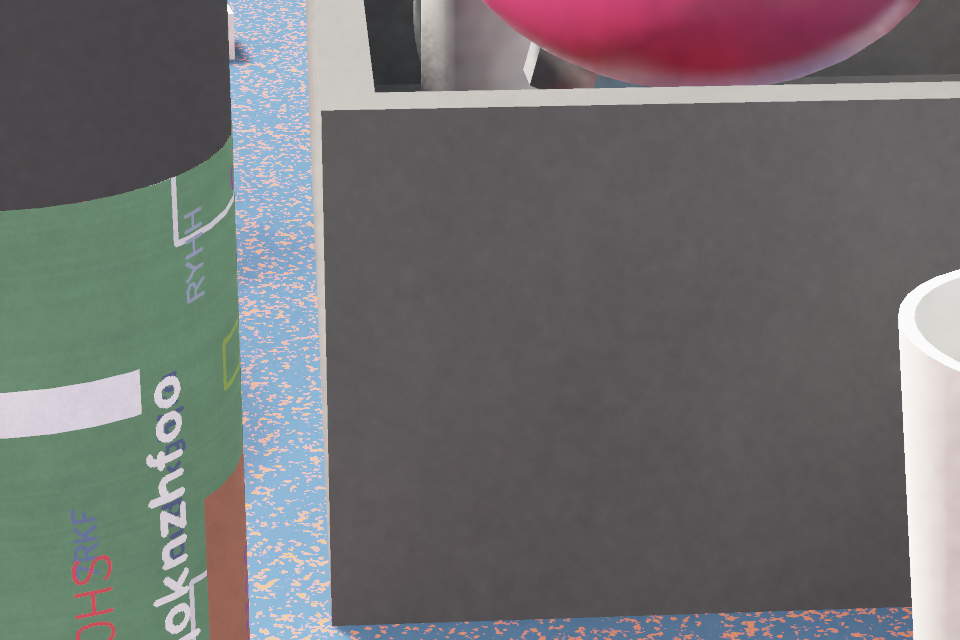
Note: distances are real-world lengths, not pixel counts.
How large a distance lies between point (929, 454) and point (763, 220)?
0.255ft

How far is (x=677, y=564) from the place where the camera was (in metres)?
0.57

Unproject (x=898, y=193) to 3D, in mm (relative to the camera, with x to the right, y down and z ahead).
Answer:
(88, -27, 544)

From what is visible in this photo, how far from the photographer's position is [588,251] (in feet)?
1.78

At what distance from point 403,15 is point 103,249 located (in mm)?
539

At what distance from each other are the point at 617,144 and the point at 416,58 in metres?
0.40

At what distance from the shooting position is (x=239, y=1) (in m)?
1.04

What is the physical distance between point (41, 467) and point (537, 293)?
0.17 m

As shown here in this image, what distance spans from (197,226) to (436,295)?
14.2 cm

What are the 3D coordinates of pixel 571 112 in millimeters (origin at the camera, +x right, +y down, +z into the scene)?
(19, -43, 532)

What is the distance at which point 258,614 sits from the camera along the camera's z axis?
57.9 centimetres

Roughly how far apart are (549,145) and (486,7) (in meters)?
0.24

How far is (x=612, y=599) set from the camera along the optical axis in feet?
1.89

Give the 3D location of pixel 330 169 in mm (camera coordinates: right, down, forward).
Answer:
(-31, -31, 533)

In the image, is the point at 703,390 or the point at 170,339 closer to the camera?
the point at 170,339

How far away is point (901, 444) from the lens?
22.33 inches

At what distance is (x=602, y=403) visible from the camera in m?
0.56

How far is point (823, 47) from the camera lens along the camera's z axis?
25.93 inches

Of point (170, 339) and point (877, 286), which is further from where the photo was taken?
point (877, 286)

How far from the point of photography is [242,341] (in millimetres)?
722
